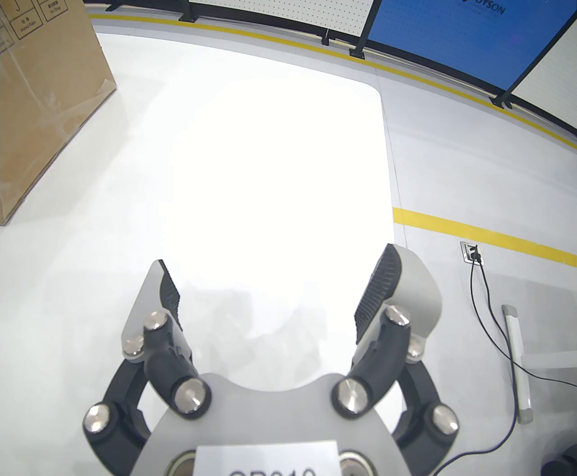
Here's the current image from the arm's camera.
Quick one: depth of the spot at x=501, y=377 (centimetres)? A rough figure will do. Leave out the unit. 90
Can you tell how far the spot at x=481, y=95 is from the camera (centimetres)? A rough figure will do. Leave out the unit. 189
Estimate depth: the spot at x=392, y=105. Give it in centimetres. A rough figure will do. Leave out the unit. 156
Compute the norm of the vector from the spot at x=481, y=95 to the spot at x=43, y=179. Give it in centimetres. A rough figure will do. Leave out the unit. 310
Which is nearest the camera out of the spot at x=43, y=179 and the spot at x=441, y=229? spot at x=43, y=179
Checking: how far is the spot at x=168, y=104 from my camera right now (centimetres)? A rough figure will do. Leave out the unit. 30
